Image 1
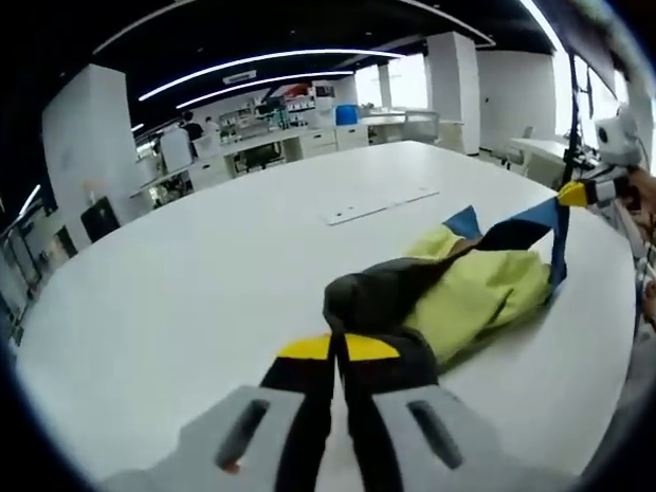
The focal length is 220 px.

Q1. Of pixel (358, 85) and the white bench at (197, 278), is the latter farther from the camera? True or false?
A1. false

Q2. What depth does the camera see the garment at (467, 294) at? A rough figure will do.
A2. 0.2 m

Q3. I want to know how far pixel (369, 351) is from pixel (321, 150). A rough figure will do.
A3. 2.4 m

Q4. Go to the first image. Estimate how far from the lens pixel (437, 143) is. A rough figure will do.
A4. 2.2 m

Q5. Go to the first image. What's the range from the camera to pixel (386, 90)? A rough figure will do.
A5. 5.1 m

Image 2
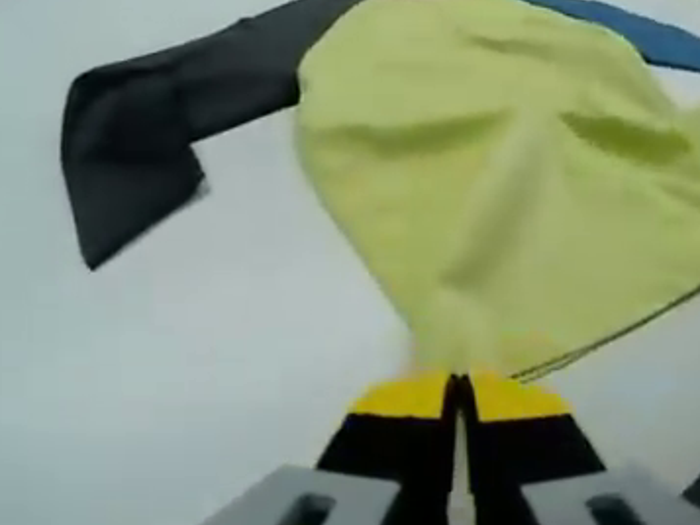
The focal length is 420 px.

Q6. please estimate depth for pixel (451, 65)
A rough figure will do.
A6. 0.3 m

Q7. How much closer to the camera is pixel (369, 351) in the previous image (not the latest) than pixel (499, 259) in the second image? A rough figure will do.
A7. 0.1 m

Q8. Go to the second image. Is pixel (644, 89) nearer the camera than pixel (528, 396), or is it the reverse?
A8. pixel (528, 396)

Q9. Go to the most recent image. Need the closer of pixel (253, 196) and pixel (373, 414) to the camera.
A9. pixel (373, 414)

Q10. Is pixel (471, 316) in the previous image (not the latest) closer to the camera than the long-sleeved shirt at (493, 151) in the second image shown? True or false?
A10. true

